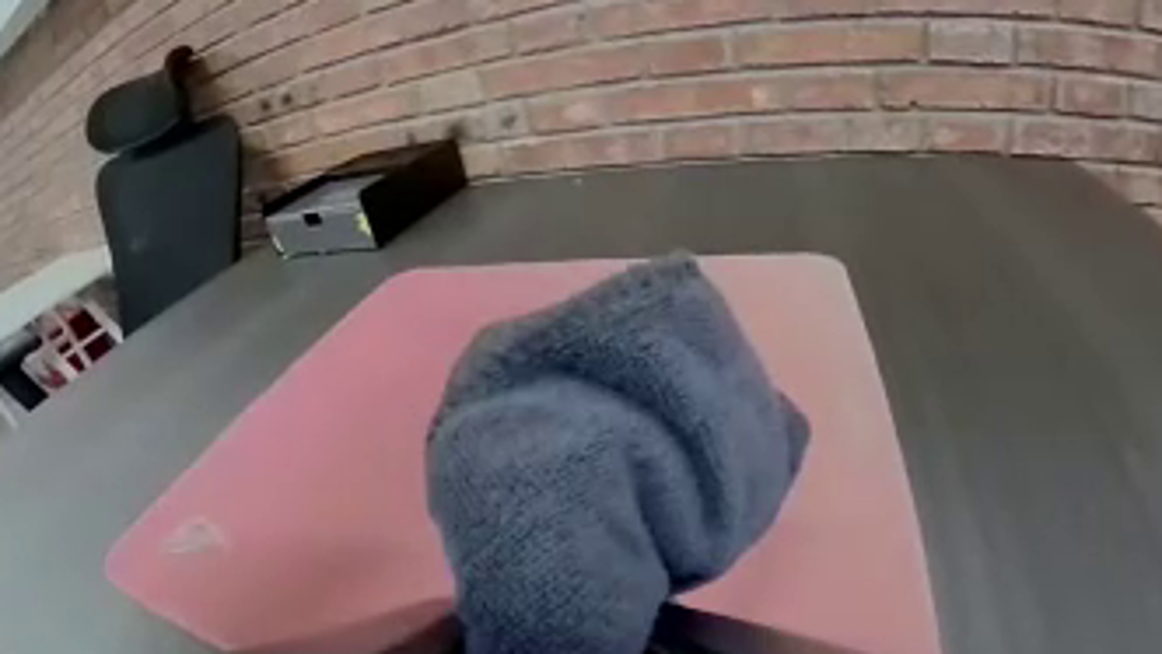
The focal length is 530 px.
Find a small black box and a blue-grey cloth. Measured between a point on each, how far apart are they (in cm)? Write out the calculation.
Small black box: pixel (358, 204), depth ≈ 63.4 cm
Blue-grey cloth: pixel (614, 445), depth ≈ 8.8 cm
Gap in the image plane ≈ 30.9 cm
Depth gap = 63.4 - 8.8 = 54.6 cm
Straight-line distance = √(gap in the image plane² + depth gap²) = √(30.9² + 54.6²) = 62.7 cm
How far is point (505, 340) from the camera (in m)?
0.101
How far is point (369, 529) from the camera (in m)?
0.267
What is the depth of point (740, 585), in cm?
20.1
